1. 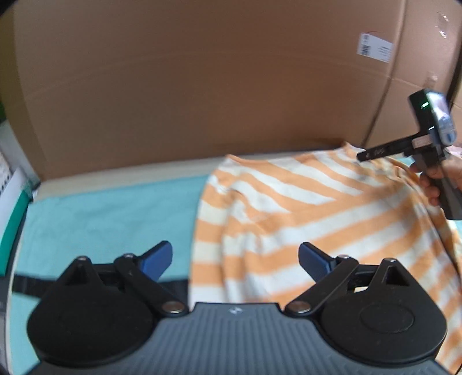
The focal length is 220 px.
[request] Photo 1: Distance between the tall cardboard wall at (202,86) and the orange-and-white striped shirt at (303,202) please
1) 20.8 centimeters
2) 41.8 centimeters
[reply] 1
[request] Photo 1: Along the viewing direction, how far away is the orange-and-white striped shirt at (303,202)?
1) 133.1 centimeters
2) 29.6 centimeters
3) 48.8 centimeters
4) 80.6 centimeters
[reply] 2
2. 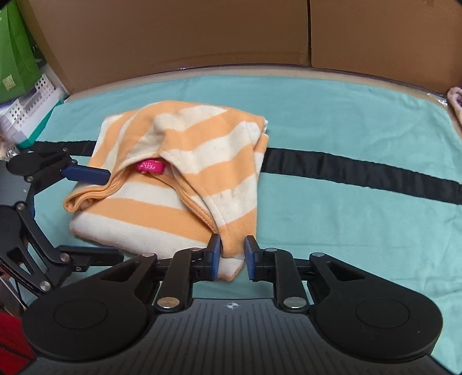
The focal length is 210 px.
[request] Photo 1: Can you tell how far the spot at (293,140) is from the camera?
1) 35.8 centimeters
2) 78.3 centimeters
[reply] 1
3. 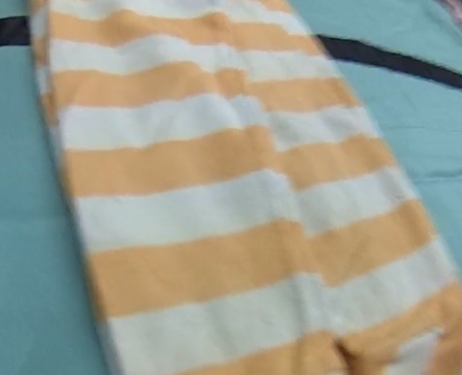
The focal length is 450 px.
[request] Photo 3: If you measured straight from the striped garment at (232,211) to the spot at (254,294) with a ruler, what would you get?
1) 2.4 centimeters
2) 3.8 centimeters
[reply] 2
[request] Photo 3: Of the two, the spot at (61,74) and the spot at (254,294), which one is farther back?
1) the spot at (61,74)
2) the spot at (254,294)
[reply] 1
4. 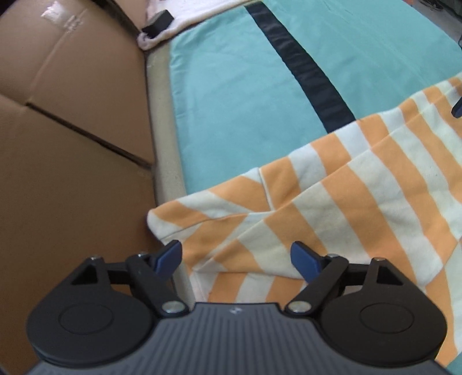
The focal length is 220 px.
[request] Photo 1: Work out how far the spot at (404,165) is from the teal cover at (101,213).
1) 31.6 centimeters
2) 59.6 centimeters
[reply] 2
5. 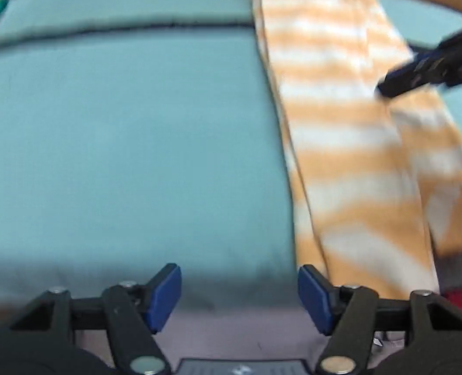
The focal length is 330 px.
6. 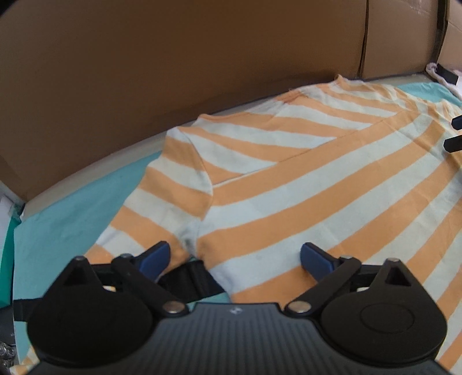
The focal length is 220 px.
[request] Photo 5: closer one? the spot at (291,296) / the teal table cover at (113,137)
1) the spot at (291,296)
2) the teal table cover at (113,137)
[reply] 1
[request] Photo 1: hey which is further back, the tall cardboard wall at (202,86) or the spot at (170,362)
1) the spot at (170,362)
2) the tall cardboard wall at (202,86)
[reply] 2
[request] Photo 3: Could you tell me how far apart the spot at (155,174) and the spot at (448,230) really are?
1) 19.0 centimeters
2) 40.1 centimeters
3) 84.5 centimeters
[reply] 1
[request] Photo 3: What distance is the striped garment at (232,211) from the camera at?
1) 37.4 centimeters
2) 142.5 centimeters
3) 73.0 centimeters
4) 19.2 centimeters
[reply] 4
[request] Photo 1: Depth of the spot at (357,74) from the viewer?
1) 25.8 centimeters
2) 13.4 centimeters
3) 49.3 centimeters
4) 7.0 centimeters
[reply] 1
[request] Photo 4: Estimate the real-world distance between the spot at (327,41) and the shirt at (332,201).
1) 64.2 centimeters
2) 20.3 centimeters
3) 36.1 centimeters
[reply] 2
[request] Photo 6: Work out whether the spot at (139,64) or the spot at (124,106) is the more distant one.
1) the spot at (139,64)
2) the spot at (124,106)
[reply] 2
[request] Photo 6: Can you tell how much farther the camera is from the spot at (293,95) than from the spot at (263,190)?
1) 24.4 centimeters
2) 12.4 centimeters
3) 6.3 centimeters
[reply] 3
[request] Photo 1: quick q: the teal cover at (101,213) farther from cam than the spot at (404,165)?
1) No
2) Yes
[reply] 1
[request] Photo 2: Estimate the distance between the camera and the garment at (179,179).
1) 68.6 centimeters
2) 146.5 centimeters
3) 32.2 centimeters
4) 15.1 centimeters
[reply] 4
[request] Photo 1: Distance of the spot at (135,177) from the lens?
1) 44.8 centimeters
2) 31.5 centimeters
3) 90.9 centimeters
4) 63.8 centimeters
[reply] 2
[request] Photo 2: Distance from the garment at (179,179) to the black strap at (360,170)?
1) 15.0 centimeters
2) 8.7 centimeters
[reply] 1
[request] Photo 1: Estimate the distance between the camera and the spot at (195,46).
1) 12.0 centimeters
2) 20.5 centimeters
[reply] 2
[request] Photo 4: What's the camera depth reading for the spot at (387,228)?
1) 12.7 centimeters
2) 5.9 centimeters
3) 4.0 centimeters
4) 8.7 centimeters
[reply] 1
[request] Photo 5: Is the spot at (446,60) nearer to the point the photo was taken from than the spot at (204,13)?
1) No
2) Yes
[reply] 2
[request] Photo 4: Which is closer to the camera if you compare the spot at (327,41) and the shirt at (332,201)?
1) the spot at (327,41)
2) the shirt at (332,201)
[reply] 2
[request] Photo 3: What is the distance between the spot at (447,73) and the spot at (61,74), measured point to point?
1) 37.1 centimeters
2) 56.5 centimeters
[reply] 1
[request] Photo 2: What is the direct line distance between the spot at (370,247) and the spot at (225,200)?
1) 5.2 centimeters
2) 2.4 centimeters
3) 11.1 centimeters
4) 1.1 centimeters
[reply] 3
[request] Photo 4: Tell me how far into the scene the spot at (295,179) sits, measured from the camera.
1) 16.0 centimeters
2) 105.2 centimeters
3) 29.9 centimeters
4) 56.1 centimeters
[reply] 1
